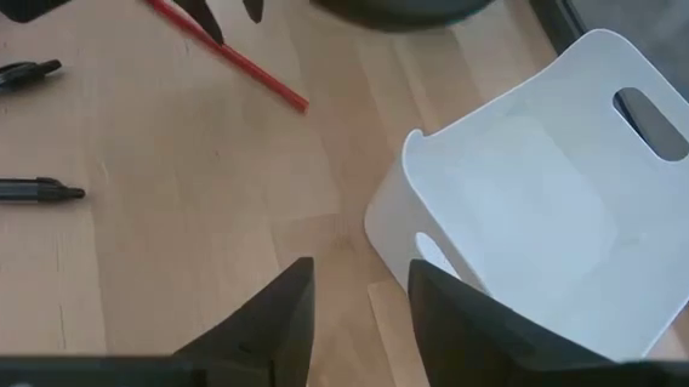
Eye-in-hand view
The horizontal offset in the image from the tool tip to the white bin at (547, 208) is 149 mm right.
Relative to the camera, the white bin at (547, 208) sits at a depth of 285 mm.
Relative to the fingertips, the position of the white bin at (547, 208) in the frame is higher.
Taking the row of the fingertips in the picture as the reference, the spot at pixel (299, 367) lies below it.
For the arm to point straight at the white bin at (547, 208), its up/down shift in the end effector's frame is 37 mm down.
